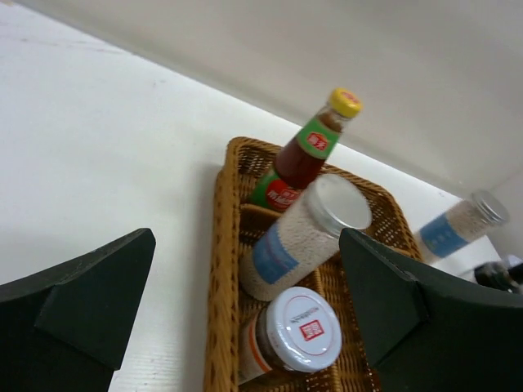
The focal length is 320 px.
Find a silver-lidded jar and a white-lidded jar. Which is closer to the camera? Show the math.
Silver-lidded jar: at (478, 214), depth: about 45.1 cm
White-lidded jar: at (302, 238), depth: about 26.5 cm
Depths: 26.5 < 45.1
Answer: white-lidded jar
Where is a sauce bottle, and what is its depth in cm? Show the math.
Pixel: (298, 162)
Opposite edges: (292, 139), (322, 165)
Apparent span = sqrt((322 - 292)^2 + (165 - 139)^2) = 40 px
Actual span: about 4.2 cm
Depth = focal length * actual span / apparent span = 320 * 4.2 / 40 = 33.6 cm
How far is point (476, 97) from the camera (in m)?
0.62
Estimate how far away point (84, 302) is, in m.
0.09
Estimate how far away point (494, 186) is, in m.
0.81
